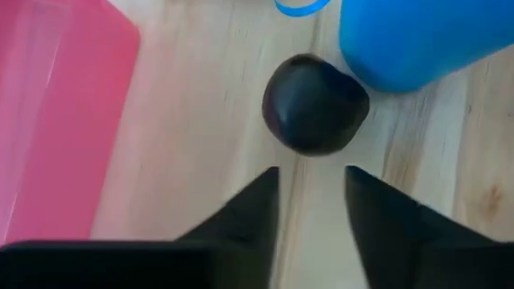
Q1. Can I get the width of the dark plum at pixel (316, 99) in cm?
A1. around 5.2cm

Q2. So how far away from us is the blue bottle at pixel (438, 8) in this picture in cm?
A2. around 7.8cm

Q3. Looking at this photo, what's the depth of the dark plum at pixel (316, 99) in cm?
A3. around 14.7cm

